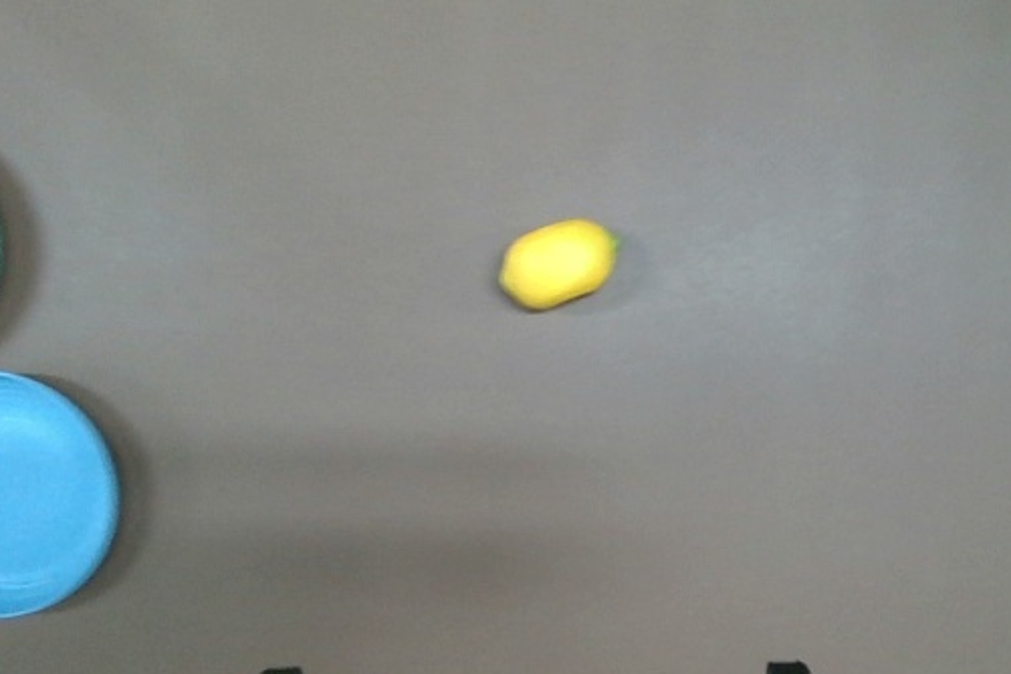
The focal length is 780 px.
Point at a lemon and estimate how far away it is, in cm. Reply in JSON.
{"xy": [557, 265], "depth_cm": 57.0}
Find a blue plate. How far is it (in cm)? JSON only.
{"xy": [21, 491], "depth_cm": 62.9}
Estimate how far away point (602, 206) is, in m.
0.616
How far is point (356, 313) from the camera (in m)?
0.623
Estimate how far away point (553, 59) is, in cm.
60.9
